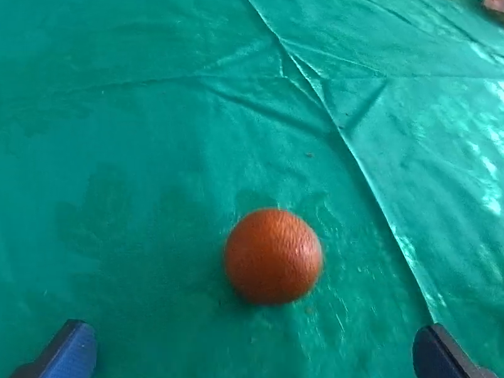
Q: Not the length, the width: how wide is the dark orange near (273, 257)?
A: about 3.0 centimetres
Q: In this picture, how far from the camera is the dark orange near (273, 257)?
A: about 11.2 centimetres
